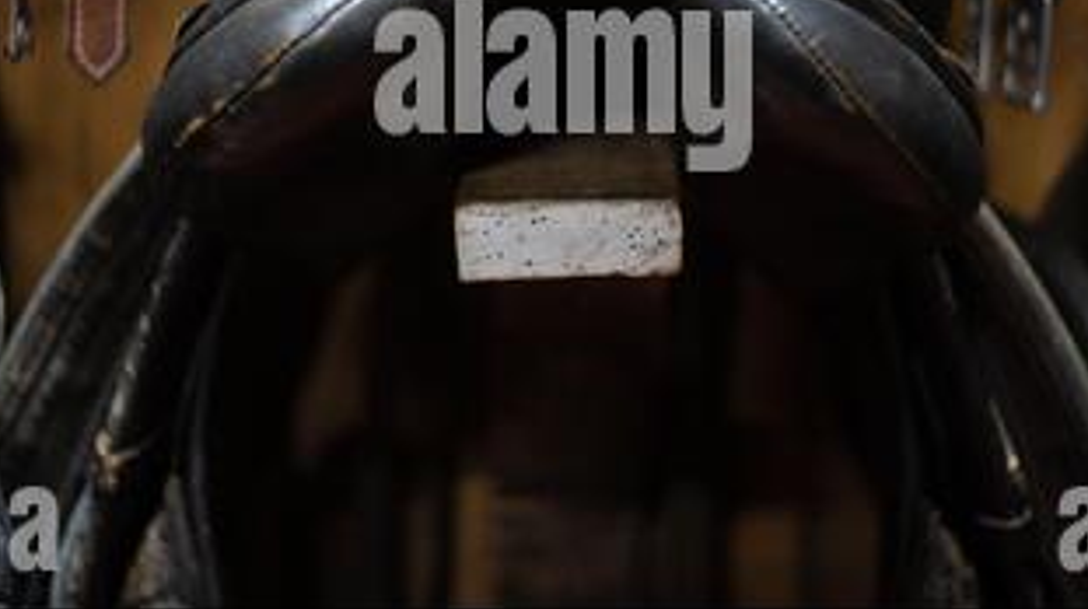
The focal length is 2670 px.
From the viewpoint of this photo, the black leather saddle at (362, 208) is 107.3cm away.
